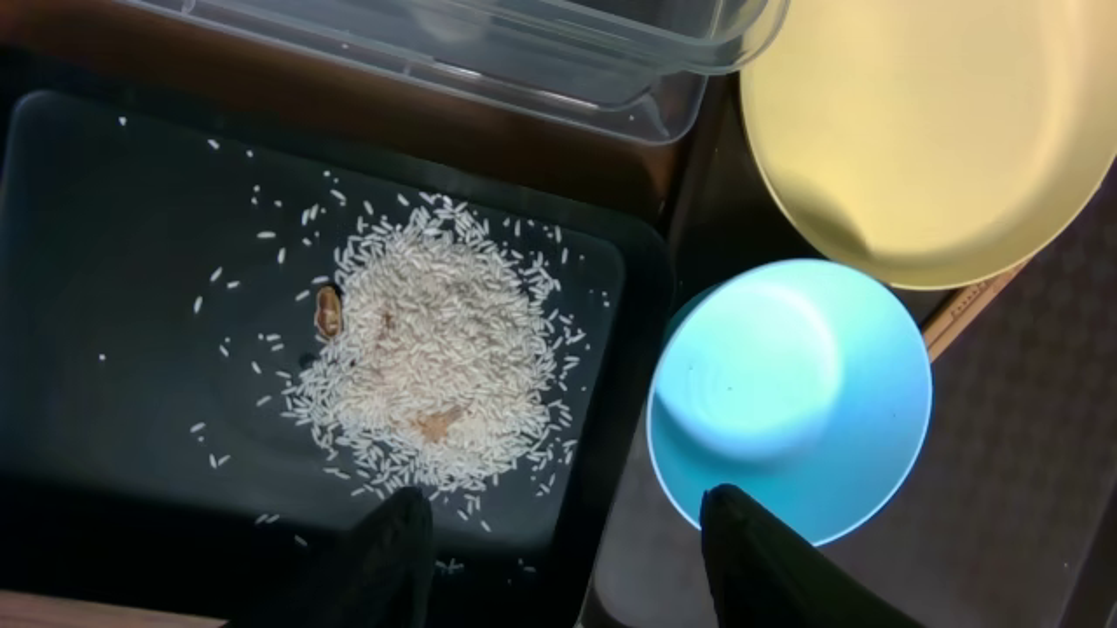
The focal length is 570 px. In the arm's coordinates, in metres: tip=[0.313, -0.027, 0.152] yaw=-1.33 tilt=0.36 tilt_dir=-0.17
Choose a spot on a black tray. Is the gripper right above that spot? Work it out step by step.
Black tray: pixel (130, 215)
Where the gripper would land: (507, 348)
Offset right in the picture ≈ -0.149 m
Offset up in the picture ≈ 0.056 m
Picture right, in the arm's axes = (cos(yaw), sin(yaw)) = (cos(-1.33), sin(-1.33)) = (0.238, -0.971)
Picture up, in the arm's axes = (-sin(yaw), cos(yaw)) = (0.971, 0.238)
Move = offset right × picture right + offset up × picture up = -0.149 × (0.238, -0.971) + 0.056 × (0.971, 0.238) = (0.019, 0.158) m
Goal = tip + move = (0.313, -0.027) + (0.019, 0.158) = (0.332, 0.131) m
Distance to move = √(0.019² + 0.158²) = 0.159 m
Lined up (within 0.02 m)? 0.159 ≥ 0.02, so no
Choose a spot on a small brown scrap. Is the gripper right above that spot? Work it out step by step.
Small brown scrap: pixel (327, 316)
Where the gripper would land: (507, 348)
Offset right in the picture ≈ -0.075 m
Offset up in the picture ≈ 0.015 m
Picture right, in the arm's axes = (cos(yaw), sin(yaw)) = (cos(-1.33), sin(-1.33)) = (0.238, -0.971)
Picture up, in the arm's axes = (-sin(yaw), cos(yaw)) = (0.971, 0.238)
Move = offset right × picture right + offset up × picture up = -0.075 × (0.238, -0.971) + 0.015 × (0.971, 0.238) = (-0.003, 0.076) m
Goal = tip + move = (0.313, -0.027) + (-0.003, 0.076) = (0.310, 0.049) m
Distance to move = √((-0.003)² + 0.076²) = 0.076 m
Lined up (within 0.02 m)? 0.076 ≥ 0.02, so no
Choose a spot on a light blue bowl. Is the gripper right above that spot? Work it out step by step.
Light blue bowl: pixel (789, 400)
Where the gripper would land: (507, 348)
Offset right in the picture ≈ 0.134 m
Offset up in the picture ≈ -0.028 m
Picture right, in the arm's axes = (cos(yaw), sin(yaw)) = (cos(-1.33), sin(-1.33)) = (0.238, -0.971)
Picture up, in the arm's axes = (-sin(yaw), cos(yaw)) = (0.971, 0.238)
Move = offset right × picture right + offset up × picture up = 0.134 × (0.238, -0.971) + (-0.028) × (0.971, 0.238) = (0.005, -0.137) m
Goal = tip + move = (0.313, -0.027) + (0.005, -0.137) = (0.318, -0.164) m
Distance to move = √(0.005² + (-0.137)²) = 0.137 m
Lined up (within 0.02 m)? 0.137 ≥ 0.02, so no
